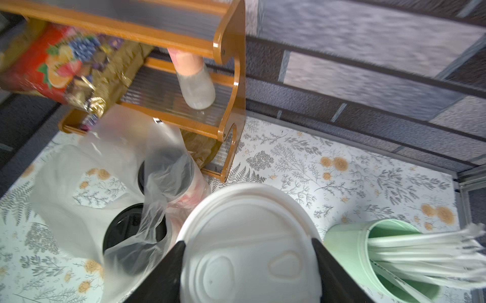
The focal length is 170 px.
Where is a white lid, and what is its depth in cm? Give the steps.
Position in the image: (248, 230)
Edges: (186, 244), (311, 242)
Size in pixels = √((311 - 186)² + (244 - 242)²) = 125 px
Real size ≈ 6.2 cm
Distance = focal length · real size / size in pixels = 170 · 6.2 / 125 = 8.4 cm
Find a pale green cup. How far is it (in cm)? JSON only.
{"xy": [346, 237], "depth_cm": 30.9}
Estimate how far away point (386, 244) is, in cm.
29.3
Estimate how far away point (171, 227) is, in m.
0.255
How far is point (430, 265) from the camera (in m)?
0.245
